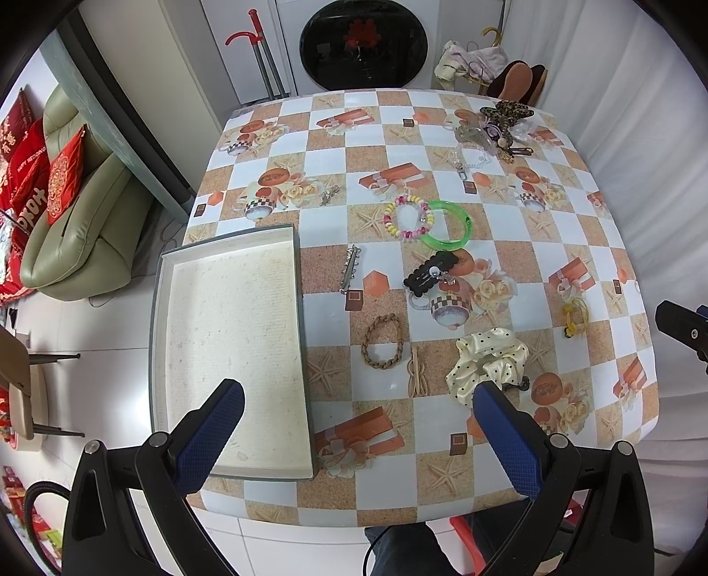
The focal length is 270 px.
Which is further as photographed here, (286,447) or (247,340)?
(247,340)

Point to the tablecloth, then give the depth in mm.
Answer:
(508,265), 290 mm

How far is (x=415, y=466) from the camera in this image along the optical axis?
0.756ft

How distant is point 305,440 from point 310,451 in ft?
0.093

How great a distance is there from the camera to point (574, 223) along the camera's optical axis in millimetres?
304

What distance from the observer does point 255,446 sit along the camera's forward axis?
245 mm

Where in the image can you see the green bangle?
(446,223)

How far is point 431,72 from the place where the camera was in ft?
2.367

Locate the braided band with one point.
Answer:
(382,341)

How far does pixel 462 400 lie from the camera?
0.815 feet

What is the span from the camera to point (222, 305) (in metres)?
0.298

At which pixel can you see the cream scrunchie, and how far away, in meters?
[486, 361], 0.256 meters

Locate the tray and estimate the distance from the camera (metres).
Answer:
(230, 337), 0.285 metres

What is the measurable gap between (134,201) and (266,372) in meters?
1.165

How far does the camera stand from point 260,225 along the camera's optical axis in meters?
0.330

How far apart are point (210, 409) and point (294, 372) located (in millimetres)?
202

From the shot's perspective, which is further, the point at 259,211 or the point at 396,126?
the point at 396,126

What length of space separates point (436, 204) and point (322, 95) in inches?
13.12

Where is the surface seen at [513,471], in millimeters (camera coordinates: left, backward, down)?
(-47, -61, 51)

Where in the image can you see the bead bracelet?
(407,216)

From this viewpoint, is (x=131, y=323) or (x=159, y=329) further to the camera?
(x=131, y=323)

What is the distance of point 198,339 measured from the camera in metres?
0.284

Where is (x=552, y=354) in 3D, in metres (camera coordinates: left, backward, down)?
(-0.226, -0.253, 0.060)
